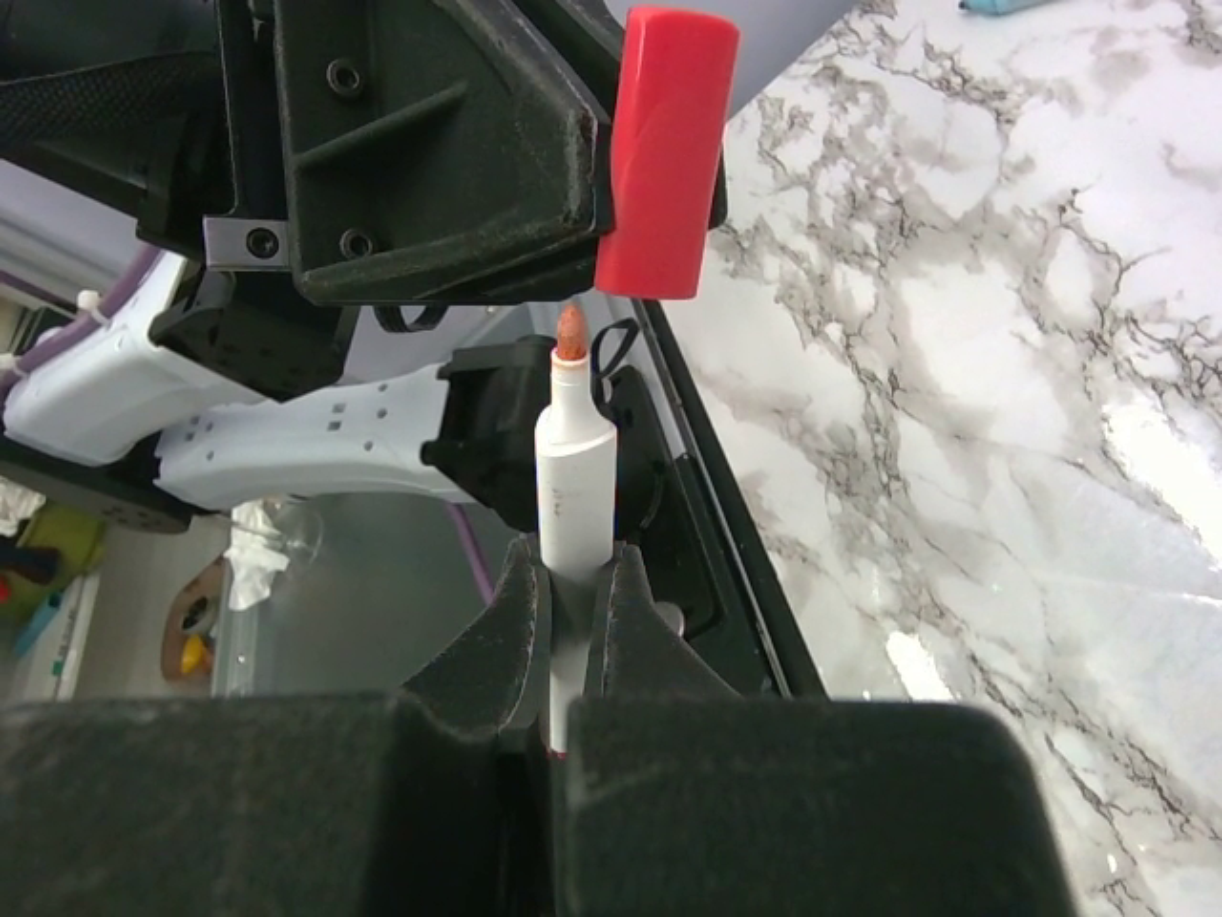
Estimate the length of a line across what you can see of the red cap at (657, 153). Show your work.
Actual size ≈ 1.2 cm
Endpoints: (612, 147), (716, 161)
Size in the image = √((716 - 612)² + (161 - 147)²) = 105 px
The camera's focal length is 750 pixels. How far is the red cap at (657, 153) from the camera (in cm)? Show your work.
Distance from the camera = focal length · actual size / size in the image = 750 · 1.2 / 105 = 8.6 cm
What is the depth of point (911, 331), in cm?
39.2
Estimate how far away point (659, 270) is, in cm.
8.7
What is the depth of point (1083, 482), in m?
0.313
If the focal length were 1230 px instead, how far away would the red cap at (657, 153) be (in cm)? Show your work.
Distance from the camera = focal length · actual size / size in the image = 1230 · 1.2 / 105 = 14.1 cm
